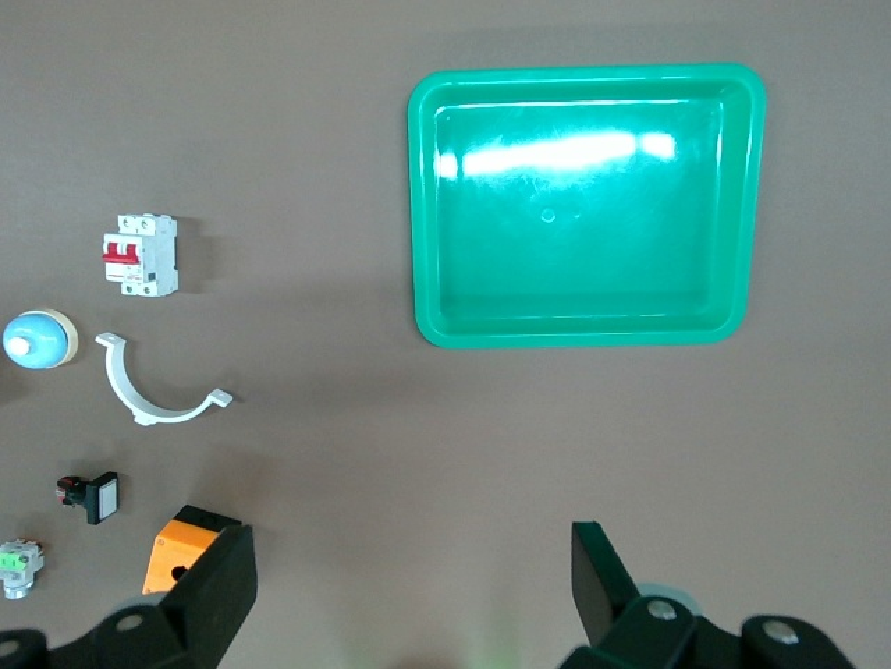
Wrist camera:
Question: Estimate the green tray at (582,195)'s real width, not how big it looks in the image. I need it in millimeters.
Answer: ~331 millimeters.

